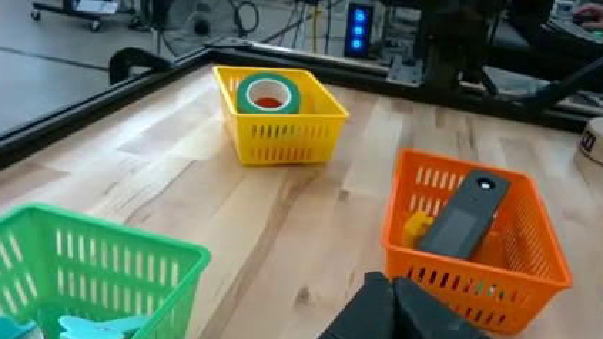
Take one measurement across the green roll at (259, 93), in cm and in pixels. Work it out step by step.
True size ≈ 6.0 cm
Edges: (237, 93), (298, 93)
Size in pixels = 298 − 237 = 61 px
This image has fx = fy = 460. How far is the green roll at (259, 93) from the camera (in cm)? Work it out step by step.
Depth = focal length × true size ÷ size in pixels = 460 × 6.0 ÷ 61 = 45.2 cm
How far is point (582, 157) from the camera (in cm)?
62.0
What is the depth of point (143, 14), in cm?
298.4
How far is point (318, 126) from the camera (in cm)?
44.8
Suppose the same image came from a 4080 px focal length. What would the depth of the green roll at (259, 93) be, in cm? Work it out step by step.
Depth = focal length × true size ÷ size in pixels = 4080 × 6.0 ÷ 61 = 401.3 cm
